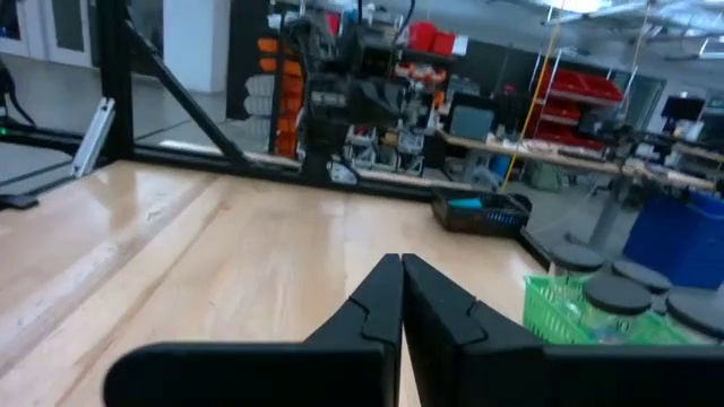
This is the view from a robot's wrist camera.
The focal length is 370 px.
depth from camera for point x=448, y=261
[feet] 1.7
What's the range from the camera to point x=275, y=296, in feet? 1.2
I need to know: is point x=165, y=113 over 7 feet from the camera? Yes
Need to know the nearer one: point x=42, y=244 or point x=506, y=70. point x=42, y=244
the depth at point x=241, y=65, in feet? 12.2
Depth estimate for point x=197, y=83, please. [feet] 15.2
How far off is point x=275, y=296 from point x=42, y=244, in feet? 0.9
